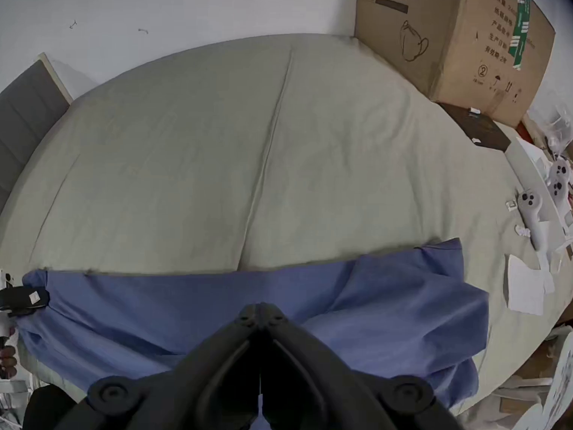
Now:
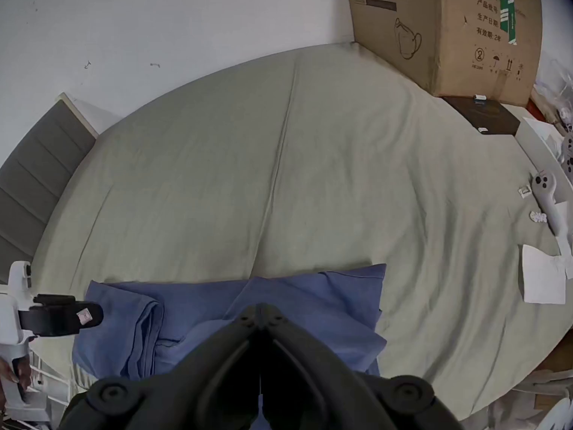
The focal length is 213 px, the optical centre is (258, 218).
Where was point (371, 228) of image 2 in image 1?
[369, 221]
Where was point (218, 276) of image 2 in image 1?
[195, 263]
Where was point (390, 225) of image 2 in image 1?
[388, 220]
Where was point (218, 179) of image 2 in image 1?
[199, 152]
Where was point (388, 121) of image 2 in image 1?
[386, 116]
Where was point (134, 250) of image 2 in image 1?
[98, 227]
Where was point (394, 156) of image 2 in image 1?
[392, 150]
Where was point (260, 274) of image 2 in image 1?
[245, 264]
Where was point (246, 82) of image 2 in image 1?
[238, 58]
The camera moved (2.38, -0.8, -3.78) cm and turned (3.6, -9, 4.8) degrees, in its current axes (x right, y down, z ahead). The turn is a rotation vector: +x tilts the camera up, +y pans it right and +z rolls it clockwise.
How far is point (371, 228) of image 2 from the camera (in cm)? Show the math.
Same point in image 1: (369, 221)
Lens distortion: too large to triangulate
Depth by eye ~ 24.7 cm
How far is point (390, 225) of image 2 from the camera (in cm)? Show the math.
Same point in image 1: (388, 220)
Lens distortion: too large to triangulate
Depth by eye ~ 24.0 cm
